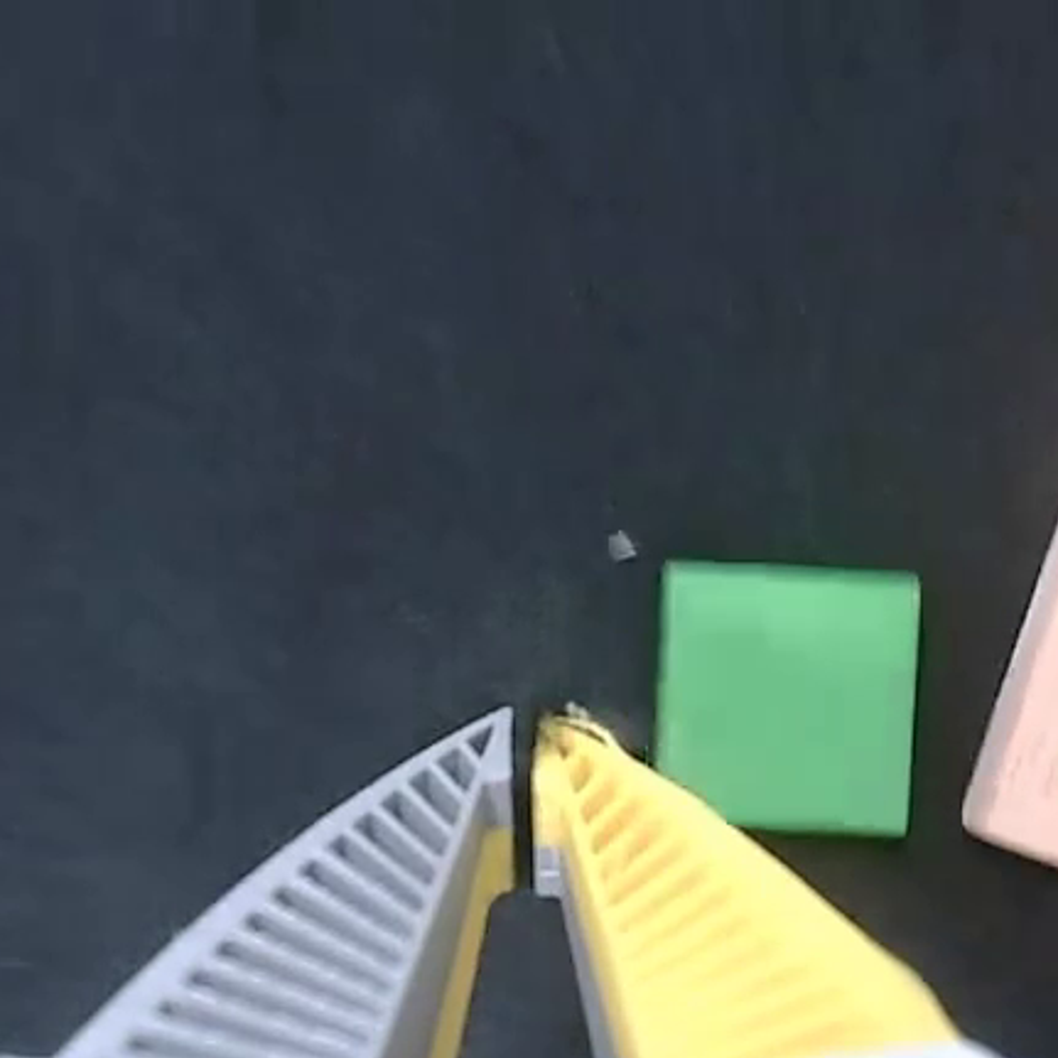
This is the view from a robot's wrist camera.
gripper opening for the green square = 4 cm
